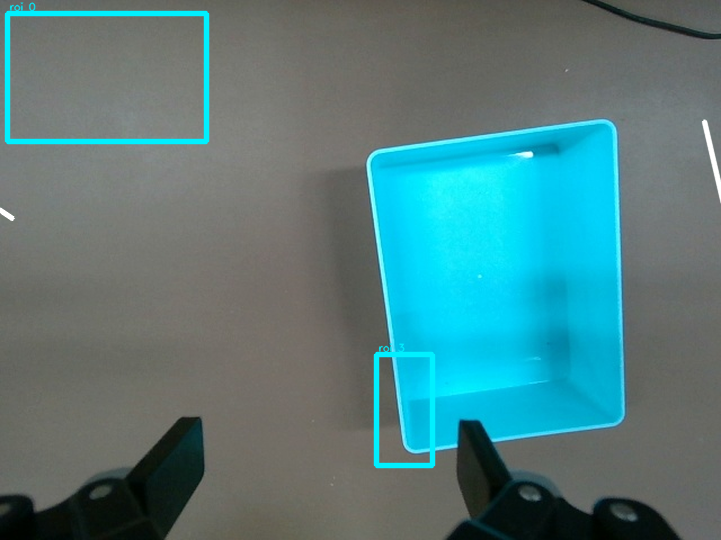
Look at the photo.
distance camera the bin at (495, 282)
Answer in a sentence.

Measured from the camera, the bin at (495, 282) is 52.8 cm away.

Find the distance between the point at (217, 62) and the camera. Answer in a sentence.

The camera sees the point at (217, 62) at a depth of 48.4 cm.

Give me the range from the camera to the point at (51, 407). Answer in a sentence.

The point at (51, 407) sits 55.6 cm from the camera.

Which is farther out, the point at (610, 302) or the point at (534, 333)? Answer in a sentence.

Of the point at (610, 302) and the point at (534, 333), the camera is farther from the point at (534, 333).

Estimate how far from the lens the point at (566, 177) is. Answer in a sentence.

The z-distance from the camera to the point at (566, 177) is 48.4 cm.

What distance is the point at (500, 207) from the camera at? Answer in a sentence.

From where the picture was taken, the point at (500, 207) is about 51.3 cm away.

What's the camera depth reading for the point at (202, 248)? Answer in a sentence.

The camera sees the point at (202, 248) at a depth of 52.1 cm.

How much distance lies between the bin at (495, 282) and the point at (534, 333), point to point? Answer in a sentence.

The Euclidean distance from the bin at (495, 282) to the point at (534, 333) measures 8.3 cm.

